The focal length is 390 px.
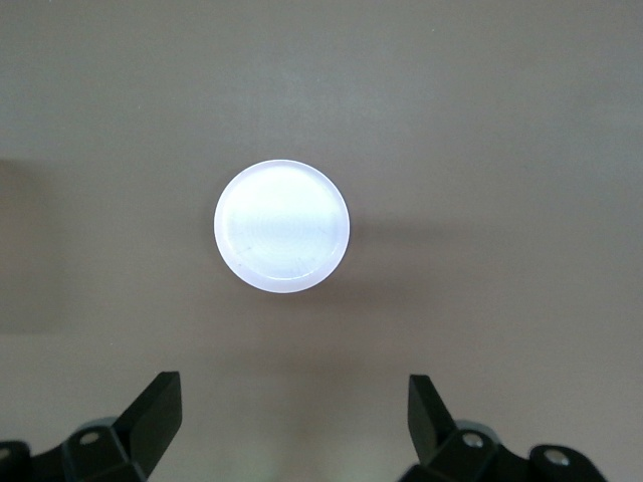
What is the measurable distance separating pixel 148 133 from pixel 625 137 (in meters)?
0.65

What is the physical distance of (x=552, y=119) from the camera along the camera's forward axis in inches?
20.41

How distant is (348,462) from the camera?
625mm

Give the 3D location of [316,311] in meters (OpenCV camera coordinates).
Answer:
(-0.010, 0.102, 0.574)

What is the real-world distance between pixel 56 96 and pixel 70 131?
4.5 centimetres

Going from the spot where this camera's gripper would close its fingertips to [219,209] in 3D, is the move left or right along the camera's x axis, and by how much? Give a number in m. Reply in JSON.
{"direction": "left", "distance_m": 0.131}

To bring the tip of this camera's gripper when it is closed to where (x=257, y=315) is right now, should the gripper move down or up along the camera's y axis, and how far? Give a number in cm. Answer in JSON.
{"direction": "down", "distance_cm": 4.8}

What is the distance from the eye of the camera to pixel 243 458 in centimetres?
62.4

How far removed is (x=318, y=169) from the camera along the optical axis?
532 mm

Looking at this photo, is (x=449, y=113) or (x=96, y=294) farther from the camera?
(x=96, y=294)

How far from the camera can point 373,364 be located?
590mm

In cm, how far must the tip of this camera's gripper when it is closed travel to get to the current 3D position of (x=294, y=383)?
46.2

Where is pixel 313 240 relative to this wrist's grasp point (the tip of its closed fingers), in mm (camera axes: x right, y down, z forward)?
(-3, -63, 383)

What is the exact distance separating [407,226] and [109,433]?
1.565 ft

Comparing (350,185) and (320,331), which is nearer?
(350,185)

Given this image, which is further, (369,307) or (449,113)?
(369,307)

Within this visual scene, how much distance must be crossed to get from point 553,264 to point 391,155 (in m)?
0.29

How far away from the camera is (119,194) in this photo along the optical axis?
1.763 feet

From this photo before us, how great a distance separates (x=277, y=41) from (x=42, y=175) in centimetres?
37.0

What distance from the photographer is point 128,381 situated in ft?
1.96

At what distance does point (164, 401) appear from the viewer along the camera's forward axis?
13.4cm

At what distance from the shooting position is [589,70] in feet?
1.66

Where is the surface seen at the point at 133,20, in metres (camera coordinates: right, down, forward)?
(-0.244, -0.284, 0.491)

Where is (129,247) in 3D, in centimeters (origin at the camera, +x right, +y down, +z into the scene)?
(-27.9, 0.7, 55.3)

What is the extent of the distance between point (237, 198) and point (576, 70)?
18.89 inches
